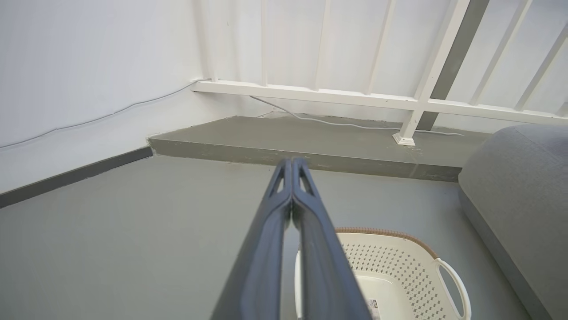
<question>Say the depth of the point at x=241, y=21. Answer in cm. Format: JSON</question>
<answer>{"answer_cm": 81.3}</answer>
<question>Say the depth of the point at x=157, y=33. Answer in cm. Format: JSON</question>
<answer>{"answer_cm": 66.5}</answer>
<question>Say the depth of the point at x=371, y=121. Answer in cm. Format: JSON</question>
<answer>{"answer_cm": 105.1}</answer>
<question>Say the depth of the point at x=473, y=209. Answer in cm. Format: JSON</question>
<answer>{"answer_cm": 59.9}</answer>
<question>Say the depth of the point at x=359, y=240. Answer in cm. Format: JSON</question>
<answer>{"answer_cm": 47.7}</answer>
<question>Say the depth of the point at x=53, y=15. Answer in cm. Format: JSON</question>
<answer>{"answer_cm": 49.7}</answer>
